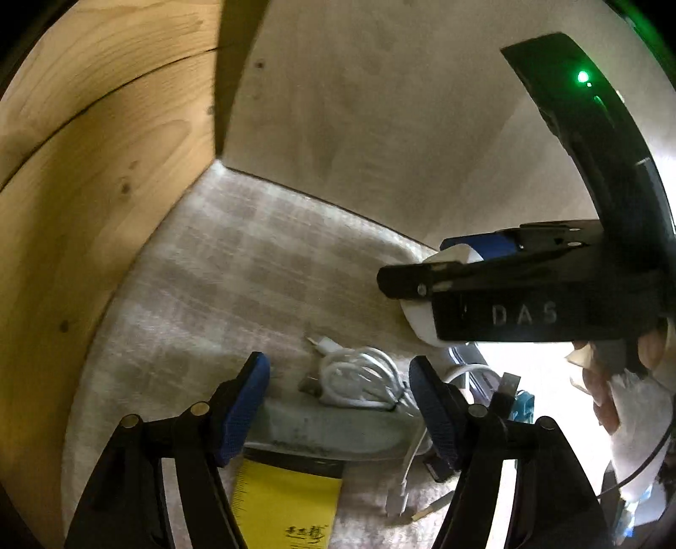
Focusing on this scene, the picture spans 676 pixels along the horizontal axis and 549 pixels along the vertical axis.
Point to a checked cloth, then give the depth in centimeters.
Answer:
[211,274], 15.8 centimeters

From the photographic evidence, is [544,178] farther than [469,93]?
Yes

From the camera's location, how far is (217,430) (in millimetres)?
66

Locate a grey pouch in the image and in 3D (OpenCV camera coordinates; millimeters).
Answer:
(329, 426), at (-4, 70, 116)

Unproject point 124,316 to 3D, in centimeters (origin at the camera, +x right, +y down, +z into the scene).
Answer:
(-13.4, 1.9, 12.1)

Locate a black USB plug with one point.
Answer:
(507, 388)

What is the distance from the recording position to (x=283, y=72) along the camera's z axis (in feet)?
0.454

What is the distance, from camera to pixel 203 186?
18.3cm

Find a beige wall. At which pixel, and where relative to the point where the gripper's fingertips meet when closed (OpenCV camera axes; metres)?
[380,126], offset (0.032, -0.153, 0.037)

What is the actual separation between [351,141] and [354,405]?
0.600 feet

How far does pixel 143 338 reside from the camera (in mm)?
122

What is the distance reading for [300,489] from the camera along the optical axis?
0.345ft

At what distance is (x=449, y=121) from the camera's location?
152mm

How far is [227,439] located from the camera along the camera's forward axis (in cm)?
6.6

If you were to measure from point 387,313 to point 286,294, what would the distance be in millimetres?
73

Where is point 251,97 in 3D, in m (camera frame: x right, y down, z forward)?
(-0.067, -0.145, 0.155)

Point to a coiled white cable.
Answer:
[359, 380]

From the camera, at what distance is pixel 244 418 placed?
3.27 inches

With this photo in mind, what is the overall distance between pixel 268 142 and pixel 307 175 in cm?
4.5

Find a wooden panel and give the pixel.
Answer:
(84, 211)

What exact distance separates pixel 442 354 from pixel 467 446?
126mm

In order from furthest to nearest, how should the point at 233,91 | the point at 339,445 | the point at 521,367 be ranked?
1. the point at 521,367
2. the point at 233,91
3. the point at 339,445

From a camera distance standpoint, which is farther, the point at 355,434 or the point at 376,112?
the point at 376,112
